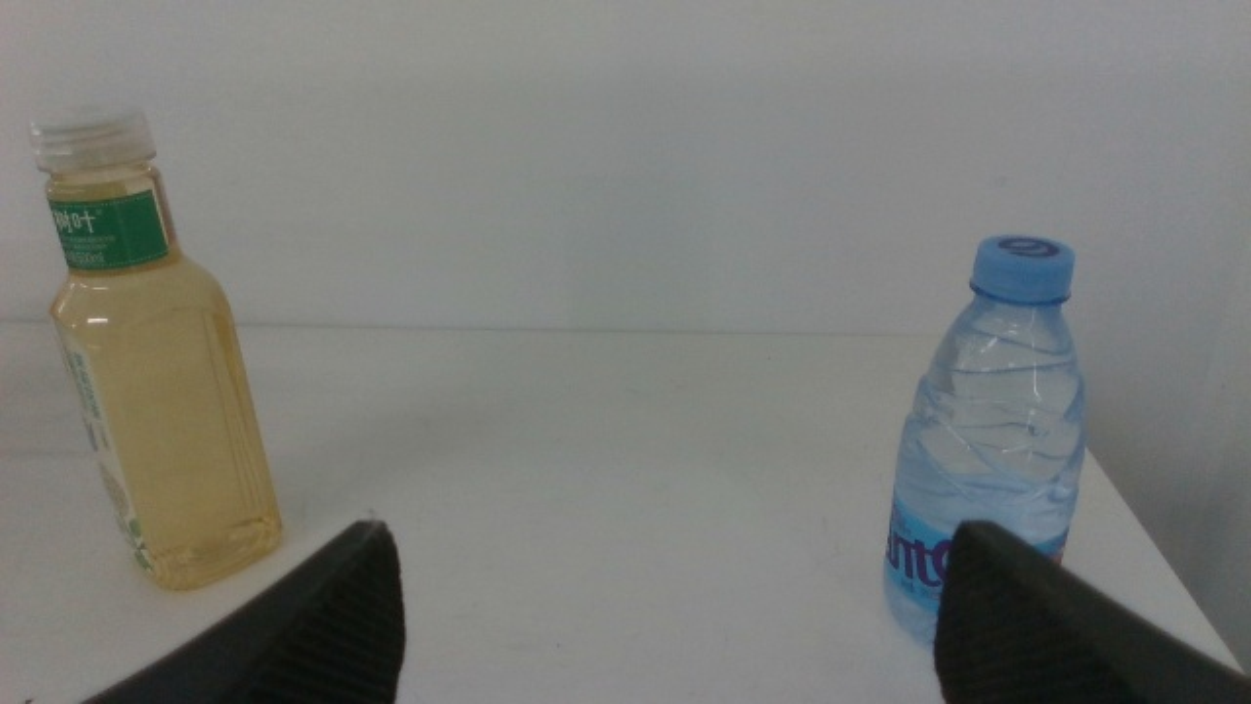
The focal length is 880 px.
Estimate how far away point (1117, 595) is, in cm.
38.2
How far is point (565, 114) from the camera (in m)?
0.59
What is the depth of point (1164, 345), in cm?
62.1
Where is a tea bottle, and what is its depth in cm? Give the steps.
Pixel: (159, 372)
Edges: (84, 120), (219, 579)
Apparent size = sqrt((219 - 84)^2 + (579 - 120)^2) = 478 px
Physical size ≈ 20.5 cm
Depth = focal length * physical size / apparent size = 880 * 20.5 / 478 = 37.7 cm
